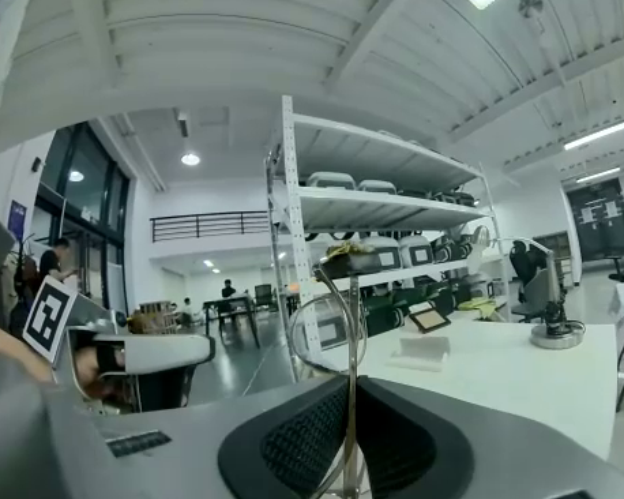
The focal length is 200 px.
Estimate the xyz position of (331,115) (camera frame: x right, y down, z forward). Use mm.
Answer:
(161, -1456, 2050)

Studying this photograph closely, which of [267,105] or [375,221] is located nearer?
[375,221]

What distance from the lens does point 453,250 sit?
137.1 cm

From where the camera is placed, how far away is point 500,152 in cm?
255.6

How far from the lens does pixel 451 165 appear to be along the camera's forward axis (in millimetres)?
1412

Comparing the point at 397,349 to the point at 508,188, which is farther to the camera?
the point at 508,188

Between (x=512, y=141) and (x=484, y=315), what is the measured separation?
3.23 metres

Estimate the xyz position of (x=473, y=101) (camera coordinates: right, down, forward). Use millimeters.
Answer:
(1809, -1869, 1728)

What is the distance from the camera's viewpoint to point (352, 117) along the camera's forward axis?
2105 millimetres

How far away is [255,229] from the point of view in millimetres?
6723

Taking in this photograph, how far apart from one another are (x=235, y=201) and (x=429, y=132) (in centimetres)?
569.2

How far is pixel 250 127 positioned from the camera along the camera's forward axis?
4.31 metres

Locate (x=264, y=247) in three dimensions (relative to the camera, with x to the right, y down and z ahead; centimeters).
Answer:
(-153.3, -7.5, 680.7)

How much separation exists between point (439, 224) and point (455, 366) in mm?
1700

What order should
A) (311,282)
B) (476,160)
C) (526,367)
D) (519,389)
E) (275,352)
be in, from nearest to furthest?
(519,389), (526,367), (311,282), (275,352), (476,160)

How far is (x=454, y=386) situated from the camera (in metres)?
0.30

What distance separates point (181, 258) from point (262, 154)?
3856mm

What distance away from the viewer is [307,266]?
0.82 meters

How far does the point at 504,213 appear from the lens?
344.1 cm

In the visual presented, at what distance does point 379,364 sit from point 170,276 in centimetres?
709.9

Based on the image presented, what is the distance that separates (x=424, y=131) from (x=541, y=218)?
136.27 inches

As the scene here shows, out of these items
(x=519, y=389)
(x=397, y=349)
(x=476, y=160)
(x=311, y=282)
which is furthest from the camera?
(x=476, y=160)

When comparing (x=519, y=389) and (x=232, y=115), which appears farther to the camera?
(x=232, y=115)
